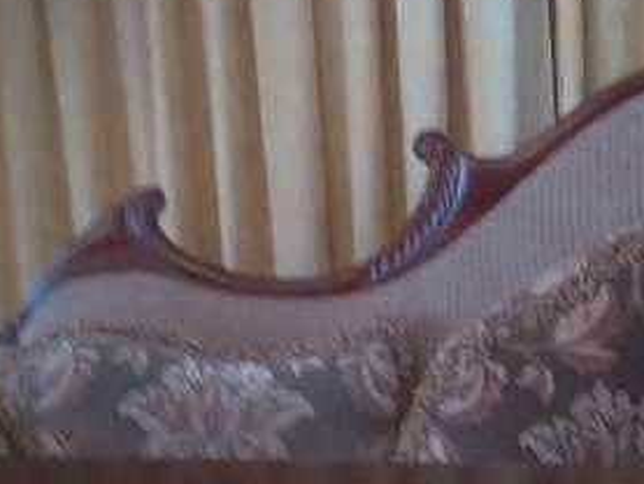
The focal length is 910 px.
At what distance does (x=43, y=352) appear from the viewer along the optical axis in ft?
5.139

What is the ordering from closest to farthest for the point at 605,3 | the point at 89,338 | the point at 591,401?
the point at 591,401 < the point at 89,338 < the point at 605,3

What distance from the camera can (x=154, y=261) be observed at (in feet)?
5.826

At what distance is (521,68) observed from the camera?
207.8 centimetres

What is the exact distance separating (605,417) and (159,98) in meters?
1.414

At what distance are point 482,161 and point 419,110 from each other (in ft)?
1.720

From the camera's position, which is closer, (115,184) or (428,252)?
(428,252)

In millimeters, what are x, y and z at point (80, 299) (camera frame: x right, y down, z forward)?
(-468, 112, 1772)

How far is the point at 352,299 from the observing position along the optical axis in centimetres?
168.7

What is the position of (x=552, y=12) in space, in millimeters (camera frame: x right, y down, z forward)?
(524, -519, 2096)

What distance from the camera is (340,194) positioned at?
225.1 cm

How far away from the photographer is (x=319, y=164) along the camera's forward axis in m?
2.239

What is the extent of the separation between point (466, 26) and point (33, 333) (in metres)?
1.160

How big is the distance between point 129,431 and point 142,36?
1.148 metres

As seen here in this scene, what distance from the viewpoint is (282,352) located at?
159.3 centimetres

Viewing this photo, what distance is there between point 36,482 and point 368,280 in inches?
48.10

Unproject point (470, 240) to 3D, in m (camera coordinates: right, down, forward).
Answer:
(0.270, -0.001, 1.652)

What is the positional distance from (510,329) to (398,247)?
350 mm

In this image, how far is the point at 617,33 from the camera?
2.106 m

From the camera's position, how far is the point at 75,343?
1567mm

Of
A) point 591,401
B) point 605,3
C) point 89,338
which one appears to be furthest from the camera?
point 605,3

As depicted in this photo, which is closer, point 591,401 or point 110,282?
point 591,401

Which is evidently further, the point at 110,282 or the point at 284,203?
the point at 284,203
